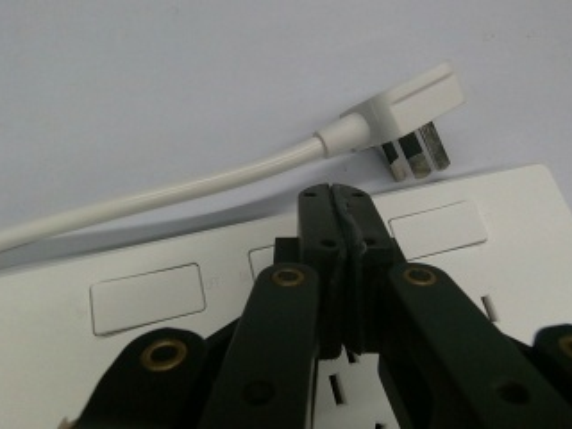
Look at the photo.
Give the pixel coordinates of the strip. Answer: (x=479, y=269)
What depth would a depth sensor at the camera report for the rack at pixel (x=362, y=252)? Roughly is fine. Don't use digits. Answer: No rack in view.
